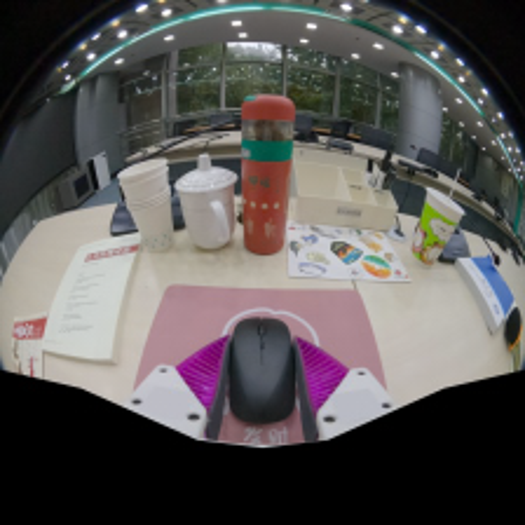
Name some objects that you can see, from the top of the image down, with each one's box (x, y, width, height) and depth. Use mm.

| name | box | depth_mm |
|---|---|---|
| red bottle | [241, 94, 54, 161] | 191 |
| white lidded mug | [176, 155, 63, 93] | 240 |
| white paper cup stack | [117, 159, 56, 92] | 234 |
| beige storage box | [293, 159, 105, 71] | 415 |
| sticker sheet | [286, 223, 124, 58] | 320 |
| pink mouse pad | [136, 286, 251, 159] | 220 |

